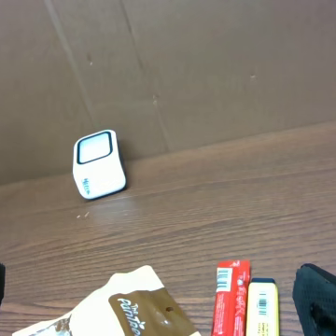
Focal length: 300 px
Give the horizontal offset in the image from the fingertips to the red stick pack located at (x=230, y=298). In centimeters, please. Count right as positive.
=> 7.2
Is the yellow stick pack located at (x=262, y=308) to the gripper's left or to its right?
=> right
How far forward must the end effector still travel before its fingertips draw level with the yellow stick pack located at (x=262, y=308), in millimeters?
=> 111
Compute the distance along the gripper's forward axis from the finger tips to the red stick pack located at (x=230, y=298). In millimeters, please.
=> 131
